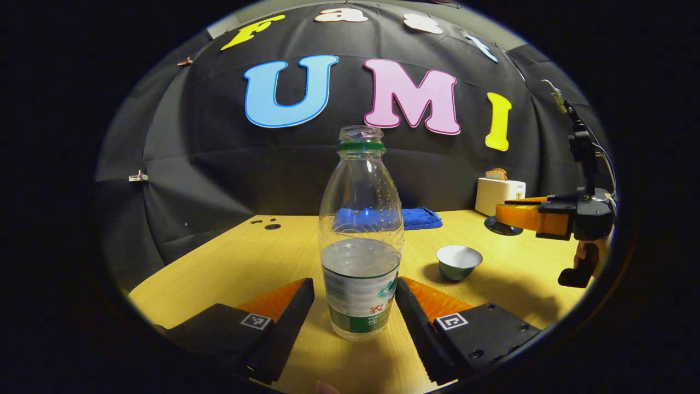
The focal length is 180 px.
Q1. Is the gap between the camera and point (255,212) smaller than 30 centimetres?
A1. No

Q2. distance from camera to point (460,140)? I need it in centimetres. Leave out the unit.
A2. 52.4

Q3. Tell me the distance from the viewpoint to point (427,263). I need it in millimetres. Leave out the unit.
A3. 302

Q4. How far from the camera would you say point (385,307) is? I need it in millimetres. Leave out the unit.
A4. 124

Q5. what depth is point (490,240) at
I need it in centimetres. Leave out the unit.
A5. 35.9

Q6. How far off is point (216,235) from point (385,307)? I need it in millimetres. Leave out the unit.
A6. 730

